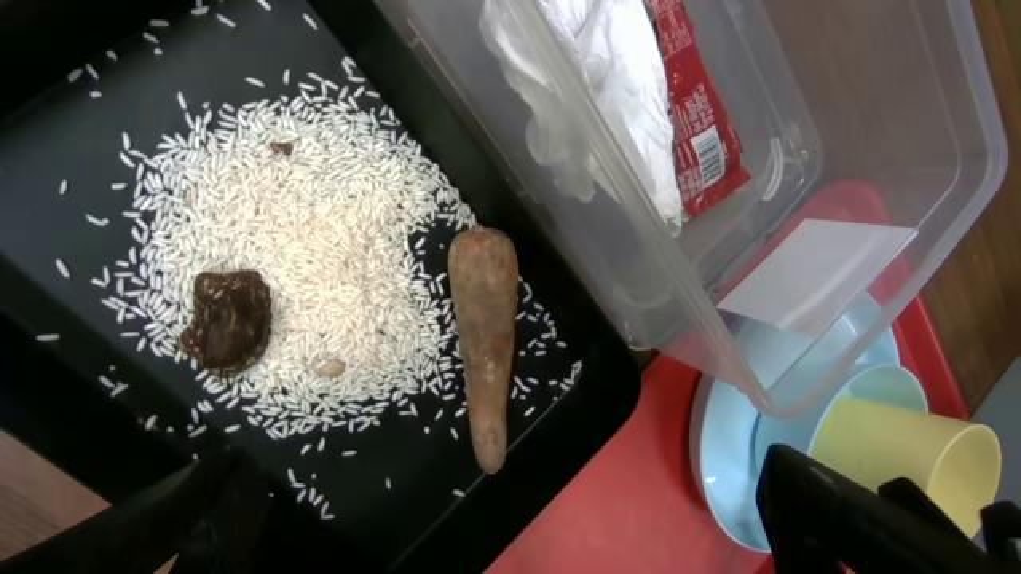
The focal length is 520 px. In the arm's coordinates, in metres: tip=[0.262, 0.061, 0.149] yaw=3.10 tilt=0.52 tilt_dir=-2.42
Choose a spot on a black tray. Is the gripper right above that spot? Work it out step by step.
Black tray: pixel (80, 96)
Going straight down, the gripper lands at: (379, 326)
Offset right in the picture: about -0.108 m
Offset up in the picture: about 0.093 m
Picture right, in the arm's axes = (cos(yaw), sin(yaw)) = (cos(3.10), sin(3.10)) = (-0.999, 0.042)
Picture up, in the arm's axes = (-sin(yaw), cos(yaw)) = (-0.042, -0.999)
Move = offset right * picture right + offset up * picture up = -0.108 * (-0.999, 0.042) + 0.093 * (-0.042, -0.999) = (0.104, -0.097) m
New position = tip + move = (0.262, 0.061) + (0.104, -0.097) = (0.366, -0.036) m
Distance to move = sqrt(0.104^2 + (-0.097)^2) = 0.142 m
Lined up (within 0.02 m)? 0.142 >= 0.02, so no
